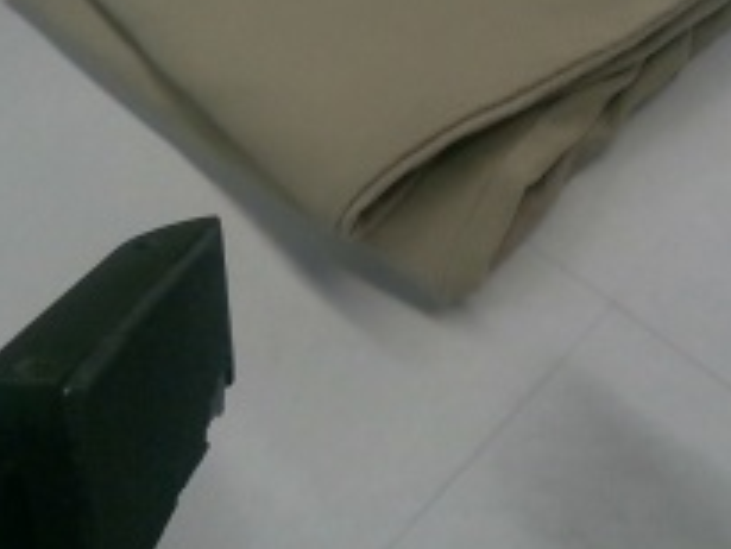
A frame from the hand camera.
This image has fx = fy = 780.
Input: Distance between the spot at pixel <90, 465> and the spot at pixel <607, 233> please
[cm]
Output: It comes to 12.3 centimeters.
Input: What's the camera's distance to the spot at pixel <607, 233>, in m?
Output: The camera is 0.163 meters from the spot at pixel <607, 233>.
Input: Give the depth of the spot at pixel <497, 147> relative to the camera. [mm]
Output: 151 millimeters.
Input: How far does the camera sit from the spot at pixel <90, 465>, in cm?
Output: It's 6.9 centimeters away.
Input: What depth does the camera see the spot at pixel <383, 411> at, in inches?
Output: I'd estimate 6.1 inches.
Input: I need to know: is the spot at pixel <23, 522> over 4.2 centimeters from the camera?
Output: Yes
